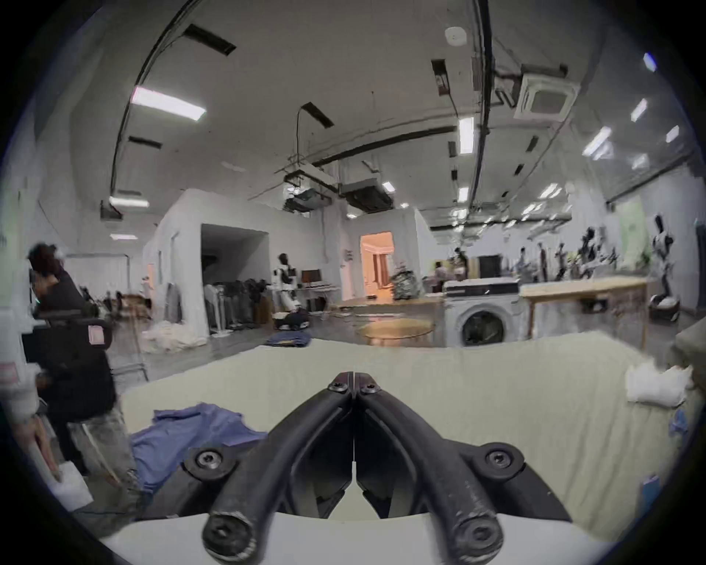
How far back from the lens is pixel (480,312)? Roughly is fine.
Its depth is about 134 cm.
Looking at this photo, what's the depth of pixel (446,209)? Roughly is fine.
The depth is 863 cm.
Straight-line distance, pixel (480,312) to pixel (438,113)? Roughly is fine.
About 570 cm, straight-line.
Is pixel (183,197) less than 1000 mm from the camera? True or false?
false
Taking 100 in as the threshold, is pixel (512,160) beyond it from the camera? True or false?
true
